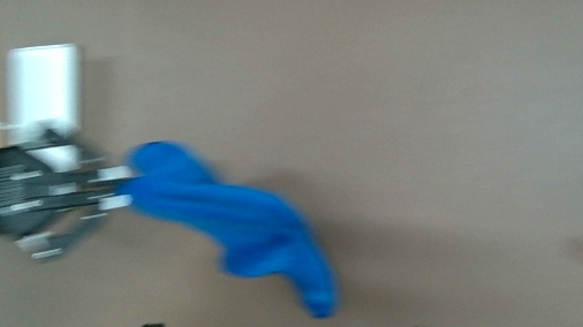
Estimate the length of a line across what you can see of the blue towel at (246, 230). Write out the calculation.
Physical size ≈ 22.6 cm
Edge pixels: (140, 176), (332, 275)
Size in the image = √((332 − 140)² + (275 − 176)²) = 216 px
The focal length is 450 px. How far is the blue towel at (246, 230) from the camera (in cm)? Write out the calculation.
Distance from the camera = focal length × physical size / size in the image = 450 × 22.6 / 216 = 47.1 cm
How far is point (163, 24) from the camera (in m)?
0.59
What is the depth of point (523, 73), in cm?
46.0
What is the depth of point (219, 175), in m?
0.57
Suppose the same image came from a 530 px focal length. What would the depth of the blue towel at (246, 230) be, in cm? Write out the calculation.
Distance from the camera = focal length × physical size / size in the image = 530 × 22.6 / 216 = 55.5 cm
